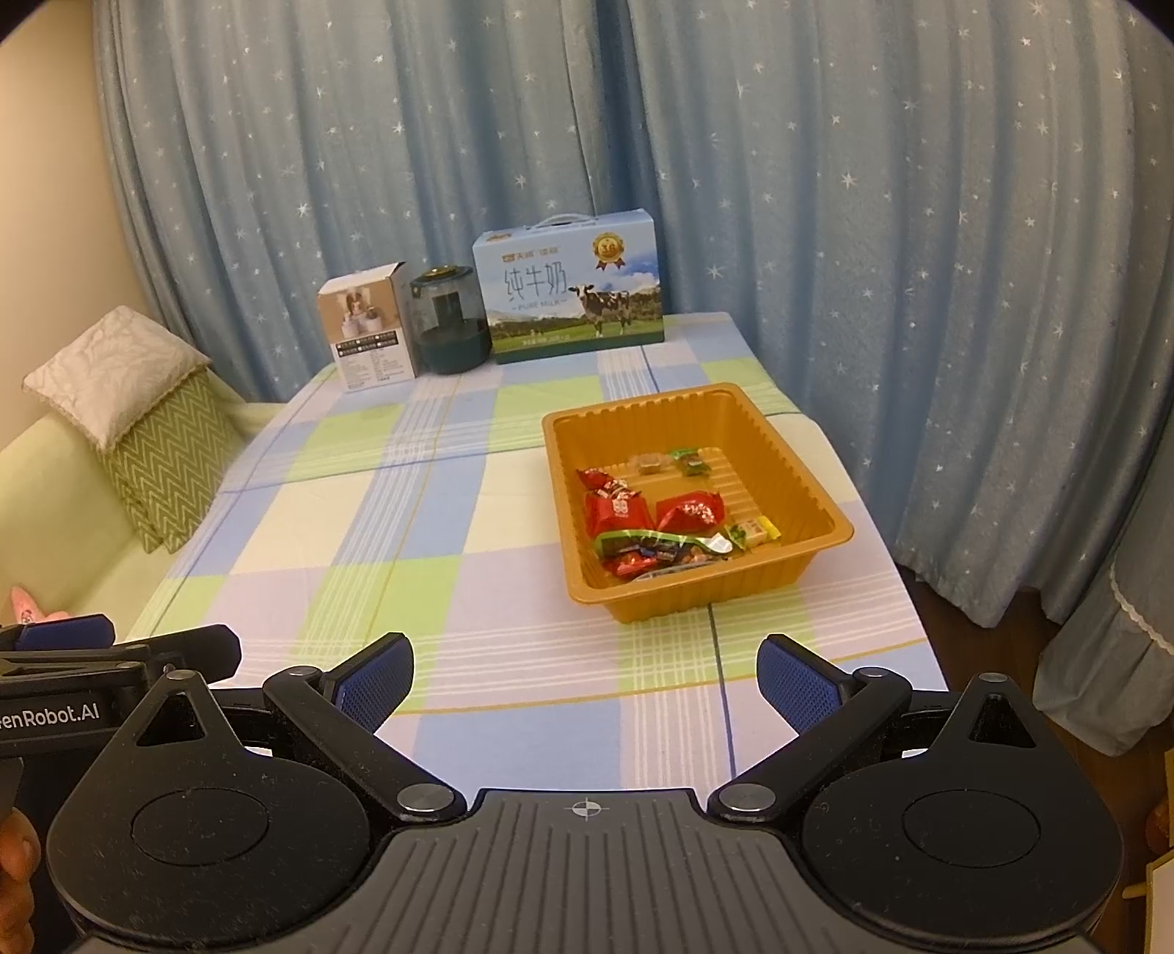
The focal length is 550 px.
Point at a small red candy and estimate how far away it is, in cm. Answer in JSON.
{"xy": [698, 511], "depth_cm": 47.6}
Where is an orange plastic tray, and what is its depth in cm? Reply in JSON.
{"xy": [756, 475], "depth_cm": 51.8}
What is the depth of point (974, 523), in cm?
106.7
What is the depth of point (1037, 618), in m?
1.115
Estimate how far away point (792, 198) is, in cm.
80.0
